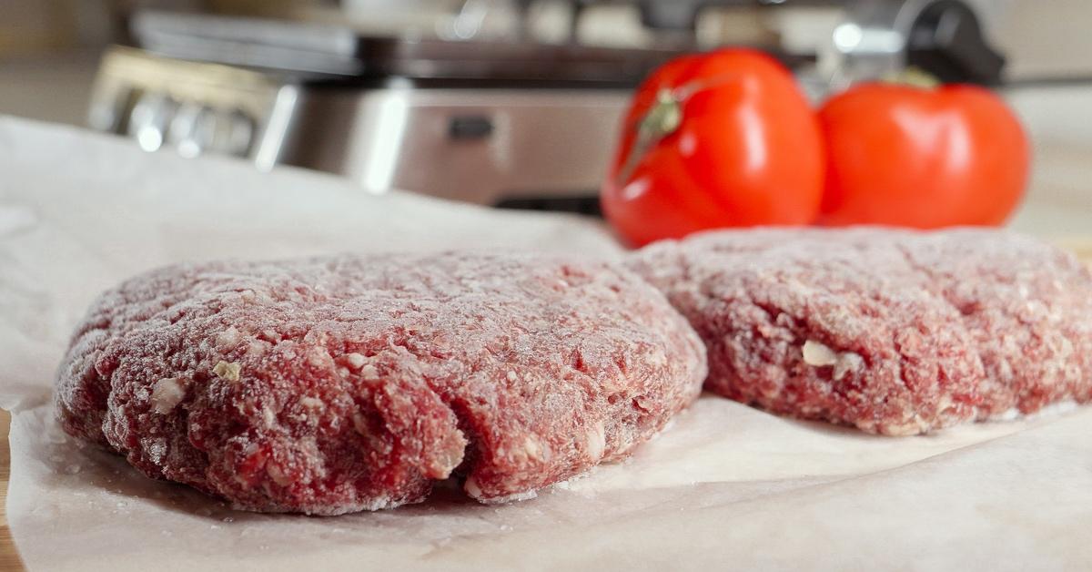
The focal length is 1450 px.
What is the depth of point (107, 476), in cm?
29.0
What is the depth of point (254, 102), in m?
0.49
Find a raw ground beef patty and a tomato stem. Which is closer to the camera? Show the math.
Raw ground beef patty: pixel (376, 376), depth: about 27.9 cm
Tomato stem: pixel (665, 118), depth: about 43.7 cm
Comparison: 27.9 < 43.7
Closer to the camera: raw ground beef patty
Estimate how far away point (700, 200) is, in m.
0.43
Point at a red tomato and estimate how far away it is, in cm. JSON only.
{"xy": [715, 150], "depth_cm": 43.3}
